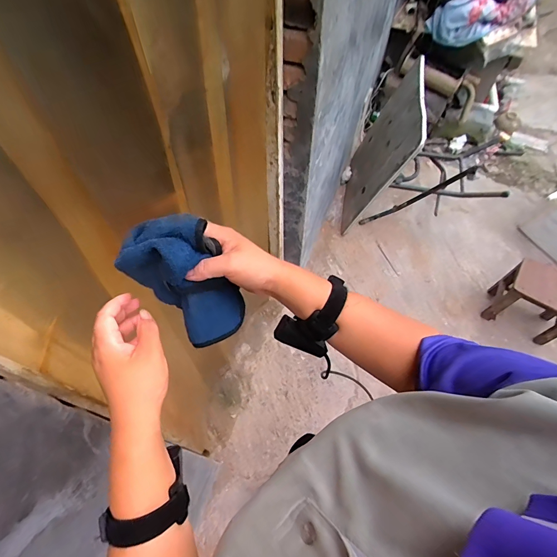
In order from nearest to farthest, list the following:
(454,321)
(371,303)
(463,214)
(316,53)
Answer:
(371,303)
(316,53)
(454,321)
(463,214)

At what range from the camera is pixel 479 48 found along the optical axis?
1.858m

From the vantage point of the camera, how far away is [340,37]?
906 mm

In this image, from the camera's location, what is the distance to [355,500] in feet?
0.783

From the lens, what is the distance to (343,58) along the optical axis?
3.376ft

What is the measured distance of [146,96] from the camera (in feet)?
1.326

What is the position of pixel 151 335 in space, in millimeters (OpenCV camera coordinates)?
(-130, 58, 344)

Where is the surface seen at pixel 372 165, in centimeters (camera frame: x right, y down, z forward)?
(45.8, -54.7, 163.6)

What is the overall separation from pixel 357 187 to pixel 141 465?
1.639 metres

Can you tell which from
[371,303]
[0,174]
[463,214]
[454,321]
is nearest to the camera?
[0,174]

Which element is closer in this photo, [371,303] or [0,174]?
[0,174]

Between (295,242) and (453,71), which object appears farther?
(453,71)

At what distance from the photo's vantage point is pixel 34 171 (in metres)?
0.327

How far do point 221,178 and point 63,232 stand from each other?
383mm

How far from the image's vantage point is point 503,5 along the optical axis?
1857 millimetres

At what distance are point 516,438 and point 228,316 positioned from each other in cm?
29.7

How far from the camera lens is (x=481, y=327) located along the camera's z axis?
1.441 metres

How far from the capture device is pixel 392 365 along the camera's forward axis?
383mm

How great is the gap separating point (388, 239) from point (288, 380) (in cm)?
90.4

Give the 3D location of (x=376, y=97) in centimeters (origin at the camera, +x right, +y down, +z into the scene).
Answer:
(61.9, -114.4, 213.4)

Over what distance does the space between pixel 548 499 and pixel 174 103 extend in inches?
22.98

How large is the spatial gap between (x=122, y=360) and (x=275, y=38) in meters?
0.733

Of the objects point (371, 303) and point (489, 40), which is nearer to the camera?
point (371, 303)
